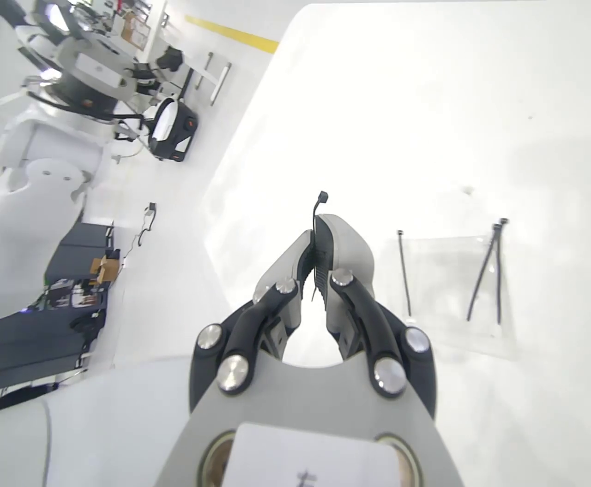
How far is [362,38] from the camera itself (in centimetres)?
33.8

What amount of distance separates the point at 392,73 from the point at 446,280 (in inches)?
11.31

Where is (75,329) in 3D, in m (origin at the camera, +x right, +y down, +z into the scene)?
(-4.261, 1.827, 3.683)

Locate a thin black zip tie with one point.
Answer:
[321,199]

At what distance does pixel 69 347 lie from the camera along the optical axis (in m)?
3.673

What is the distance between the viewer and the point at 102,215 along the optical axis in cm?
447.0

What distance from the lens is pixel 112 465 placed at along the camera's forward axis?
0.252 m

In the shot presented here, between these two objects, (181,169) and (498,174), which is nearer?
(498,174)

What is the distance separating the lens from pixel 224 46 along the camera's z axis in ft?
7.844

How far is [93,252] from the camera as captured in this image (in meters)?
4.042

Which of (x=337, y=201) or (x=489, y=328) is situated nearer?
(x=489, y=328)

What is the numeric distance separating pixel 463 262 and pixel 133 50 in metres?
3.347

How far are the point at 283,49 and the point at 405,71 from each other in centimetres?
33.3

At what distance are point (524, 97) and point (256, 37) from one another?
8.451 ft

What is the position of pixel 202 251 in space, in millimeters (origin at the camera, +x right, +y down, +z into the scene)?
(-1113, 235, 2066)

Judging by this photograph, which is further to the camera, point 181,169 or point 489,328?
point 181,169

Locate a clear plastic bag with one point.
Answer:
(443, 286)

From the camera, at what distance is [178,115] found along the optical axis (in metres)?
2.375

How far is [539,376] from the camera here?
165 mm
